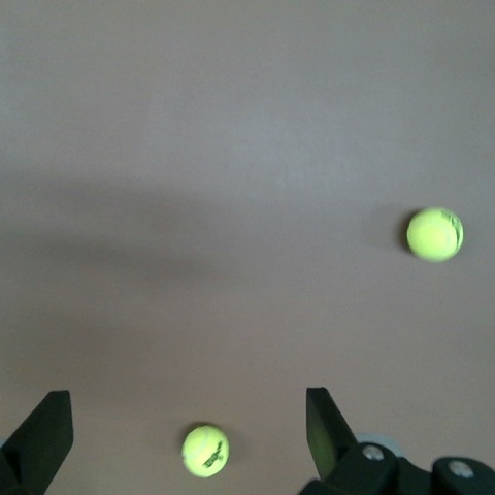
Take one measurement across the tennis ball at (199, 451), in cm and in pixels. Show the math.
Physical size: about 6.9 cm
Edge pixels: (182, 451), (228, 451)
Apparent size = 228 - 182 = 46 px
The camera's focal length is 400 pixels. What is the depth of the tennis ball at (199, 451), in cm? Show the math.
Depth = focal length * physical size / apparent size = 400 * 6.9 / 46 = 60.0 cm
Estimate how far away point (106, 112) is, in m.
0.538
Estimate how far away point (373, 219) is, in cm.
56.0
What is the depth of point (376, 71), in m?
0.521
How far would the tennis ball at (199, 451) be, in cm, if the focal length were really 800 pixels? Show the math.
Depth = focal length * physical size / apparent size = 800 * 6.9 / 46 = 120.0 cm
